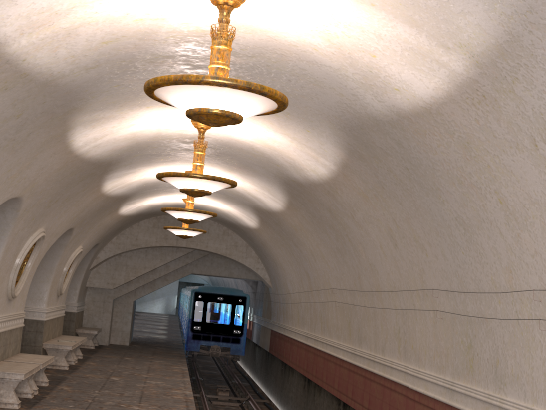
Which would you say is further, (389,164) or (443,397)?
(443,397)

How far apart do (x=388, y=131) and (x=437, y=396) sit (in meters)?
3.27

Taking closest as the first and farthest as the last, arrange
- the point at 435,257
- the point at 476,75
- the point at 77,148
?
the point at 476,75, the point at 435,257, the point at 77,148

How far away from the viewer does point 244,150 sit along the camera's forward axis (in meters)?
12.6

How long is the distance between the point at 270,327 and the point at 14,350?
1214cm

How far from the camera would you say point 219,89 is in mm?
5789

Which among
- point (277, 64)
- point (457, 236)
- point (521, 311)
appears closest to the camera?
point (521, 311)

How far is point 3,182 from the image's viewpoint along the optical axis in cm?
983

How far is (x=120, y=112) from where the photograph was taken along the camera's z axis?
9.97m

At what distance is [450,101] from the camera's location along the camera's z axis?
21.5ft

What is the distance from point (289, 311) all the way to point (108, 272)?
250 inches

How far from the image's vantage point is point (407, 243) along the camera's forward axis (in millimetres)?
10155

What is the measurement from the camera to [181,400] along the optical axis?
15097mm

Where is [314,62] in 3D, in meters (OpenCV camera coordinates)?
(0.35, -1.20, 7.48)

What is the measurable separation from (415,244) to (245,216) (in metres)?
10.9

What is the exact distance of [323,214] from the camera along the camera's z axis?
13485 millimetres

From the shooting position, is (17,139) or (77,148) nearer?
(17,139)

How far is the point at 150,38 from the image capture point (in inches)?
289

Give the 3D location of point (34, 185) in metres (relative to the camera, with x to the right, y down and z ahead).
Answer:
(-3.04, -0.25, 11.23)

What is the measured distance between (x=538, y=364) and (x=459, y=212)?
5.16 feet

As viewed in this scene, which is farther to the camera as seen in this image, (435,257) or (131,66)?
(435,257)

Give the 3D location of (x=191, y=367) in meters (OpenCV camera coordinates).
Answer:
(-3.00, 6.00, 32.41)

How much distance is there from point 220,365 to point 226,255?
11.4 metres
